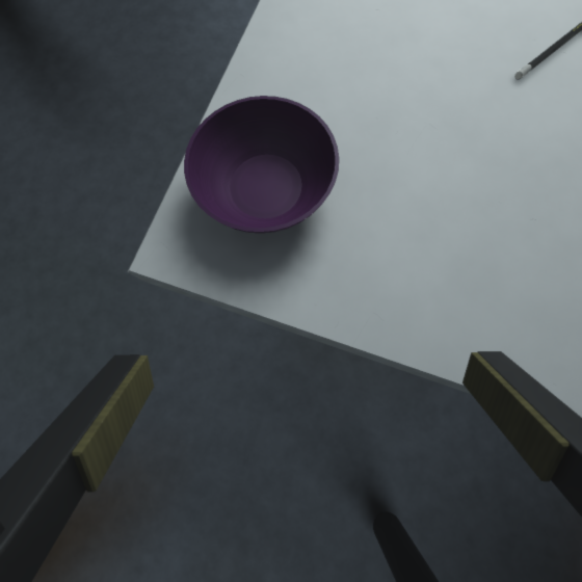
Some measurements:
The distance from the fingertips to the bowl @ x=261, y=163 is 21.6cm.
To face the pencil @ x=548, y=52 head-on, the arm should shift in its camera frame up.
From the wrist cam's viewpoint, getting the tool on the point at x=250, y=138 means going up.
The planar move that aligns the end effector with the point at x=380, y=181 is 7.7cm right and 4.8cm up.
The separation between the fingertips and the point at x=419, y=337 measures 15.8cm.
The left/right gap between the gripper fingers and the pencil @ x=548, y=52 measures 24.2cm right.
